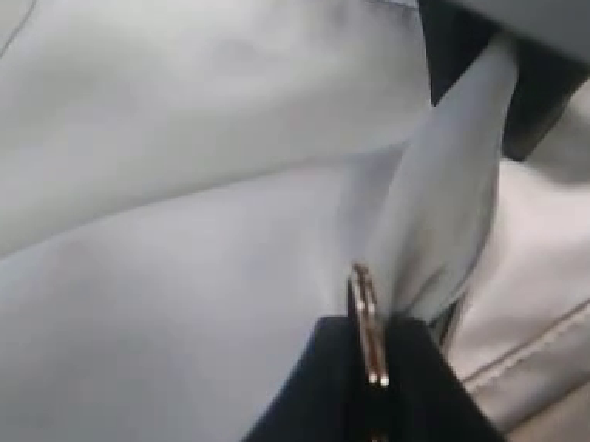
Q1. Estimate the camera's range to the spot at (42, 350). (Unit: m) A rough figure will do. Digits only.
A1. 0.20

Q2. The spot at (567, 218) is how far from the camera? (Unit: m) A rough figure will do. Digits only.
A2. 0.18

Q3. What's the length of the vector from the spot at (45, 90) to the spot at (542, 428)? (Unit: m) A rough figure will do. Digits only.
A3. 0.18

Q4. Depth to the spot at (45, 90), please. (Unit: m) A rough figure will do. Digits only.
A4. 0.25

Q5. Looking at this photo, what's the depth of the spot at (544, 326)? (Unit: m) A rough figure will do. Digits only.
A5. 0.18

